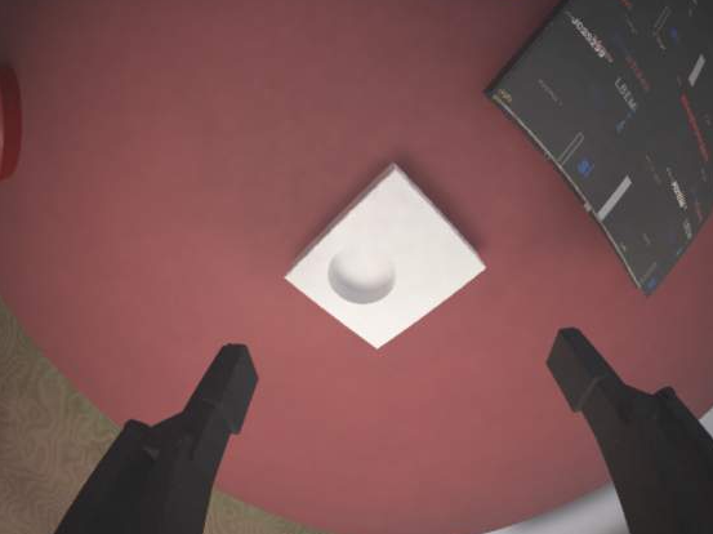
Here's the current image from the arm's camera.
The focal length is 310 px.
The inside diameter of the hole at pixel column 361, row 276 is 27 millimeters.
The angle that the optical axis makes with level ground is 61°.
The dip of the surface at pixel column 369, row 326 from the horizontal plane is 0°.
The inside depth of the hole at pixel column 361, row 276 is 10 millimeters.
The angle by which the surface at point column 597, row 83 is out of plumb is 90°.
